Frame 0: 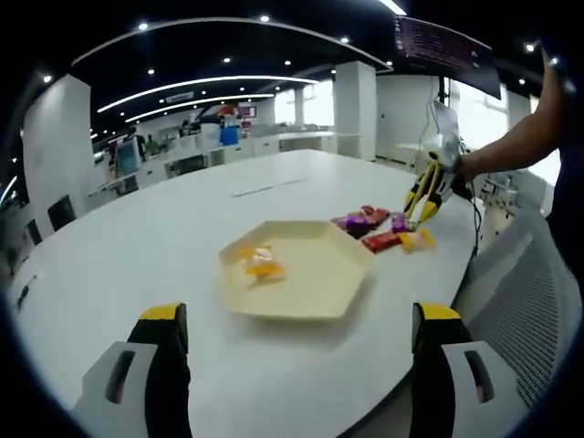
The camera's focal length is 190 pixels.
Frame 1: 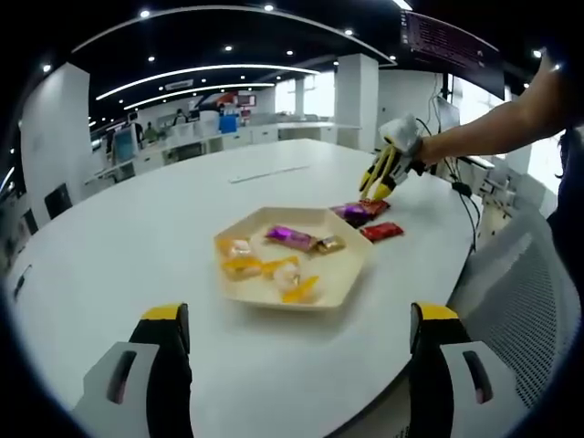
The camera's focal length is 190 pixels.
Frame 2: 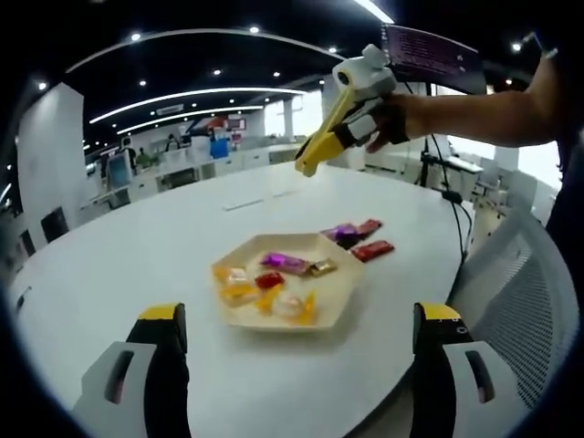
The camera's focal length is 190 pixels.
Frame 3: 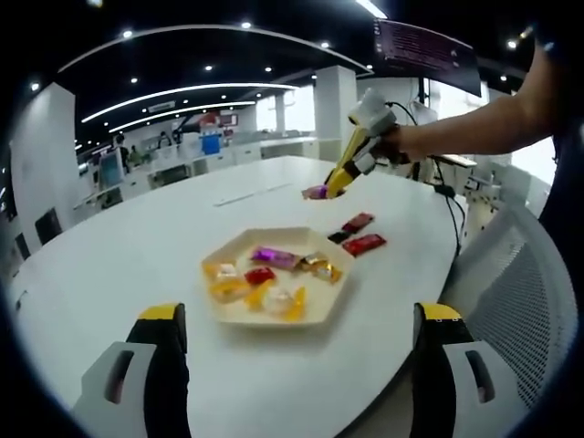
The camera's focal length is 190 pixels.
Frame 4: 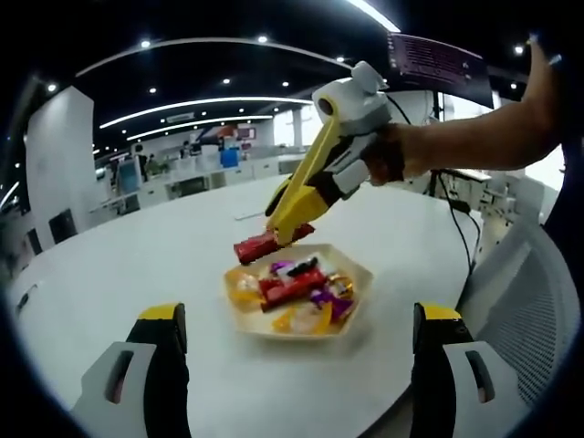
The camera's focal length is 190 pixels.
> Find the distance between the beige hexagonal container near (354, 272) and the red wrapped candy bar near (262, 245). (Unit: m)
0.17
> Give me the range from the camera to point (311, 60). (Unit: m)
2.90
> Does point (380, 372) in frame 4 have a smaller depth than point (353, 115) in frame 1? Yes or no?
yes
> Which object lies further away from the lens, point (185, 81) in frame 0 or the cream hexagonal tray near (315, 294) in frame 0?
point (185, 81) in frame 0
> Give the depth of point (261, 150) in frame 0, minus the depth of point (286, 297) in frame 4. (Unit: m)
2.24
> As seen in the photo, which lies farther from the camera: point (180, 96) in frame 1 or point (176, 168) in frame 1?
point (180, 96) in frame 1
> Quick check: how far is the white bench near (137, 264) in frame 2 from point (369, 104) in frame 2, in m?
0.52
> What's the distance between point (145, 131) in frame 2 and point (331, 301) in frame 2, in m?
7.44
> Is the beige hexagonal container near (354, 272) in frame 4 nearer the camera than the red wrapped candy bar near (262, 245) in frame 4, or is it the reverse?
red wrapped candy bar
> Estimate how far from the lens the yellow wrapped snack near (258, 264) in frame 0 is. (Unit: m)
0.26
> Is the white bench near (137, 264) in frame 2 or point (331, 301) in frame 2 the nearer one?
point (331, 301) in frame 2
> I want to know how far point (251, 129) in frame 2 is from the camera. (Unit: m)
5.59
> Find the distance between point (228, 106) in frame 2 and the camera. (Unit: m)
5.44
